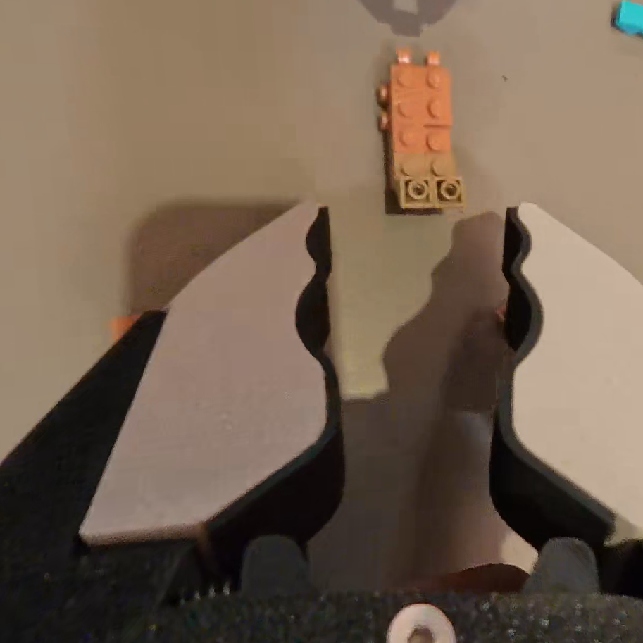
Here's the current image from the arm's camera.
(1) Is the spot at (537, 639) located more distant from the camera compared to the spot at (38, 398)? Reply YES or NO.
Solution: NO
(2) What's the straight distance from the spot at (60, 307) over to the spot at (537, 639)? I need it in centimeters. Number only.
Solution: 12.9
(3) How far away from the viewer does the spot at (254, 58) sit? I need it in centimeters. Number only.
Solution: 15.5
(4) How far off is the spot at (87, 205) from whoever took this picture? I need it in centimeters. Number only.
Solution: 15.0
(5) Depth to the spot at (60, 307), please. I need it in centimeters. Number only.
Solution: 14.8
